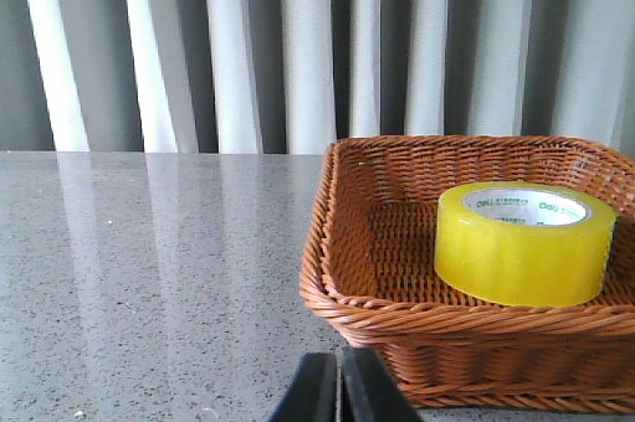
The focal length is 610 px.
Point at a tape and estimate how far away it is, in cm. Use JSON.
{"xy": [517, 242], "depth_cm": 35.4}
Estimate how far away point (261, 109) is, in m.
0.77
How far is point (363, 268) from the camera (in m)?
0.40
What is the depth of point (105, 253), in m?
0.48
